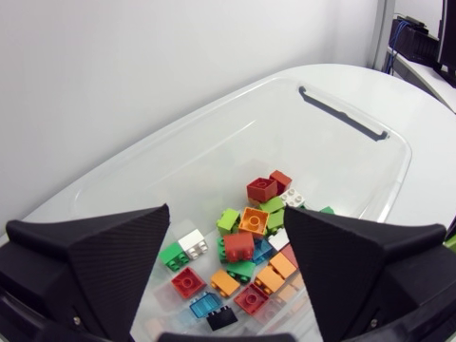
the red duplo brick at column 237, row 241 width - 3.2 cm
depth reading for the orange brick at column 222, row 283 - 22.0 cm
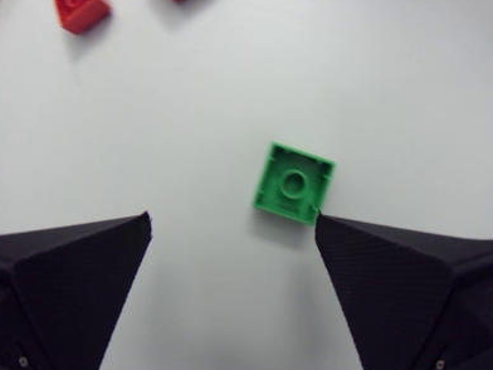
the green brick at column 296, row 179 width - 3.4 cm
depth reading for the green brick at column 296, row 179 - 14.7 cm
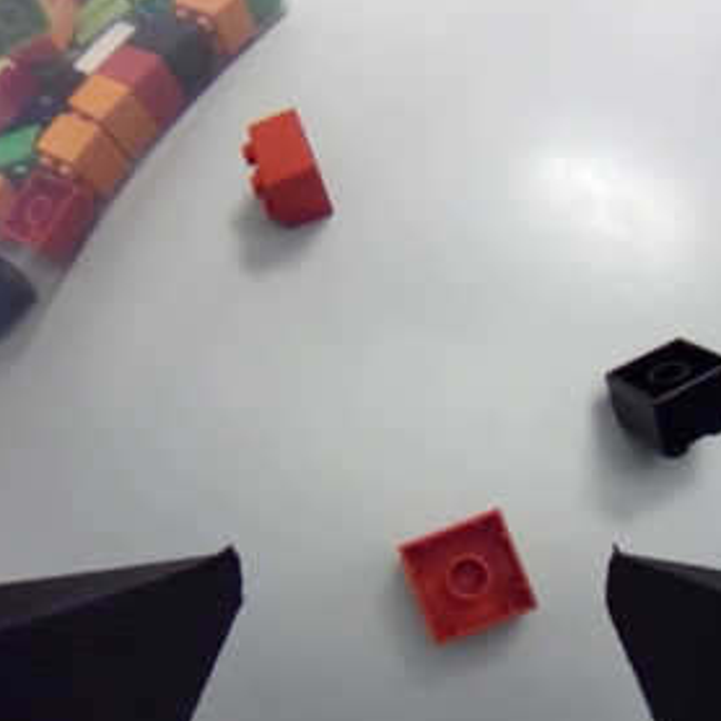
depth reading for the green brick at column 11, row 16 - 11.9 cm
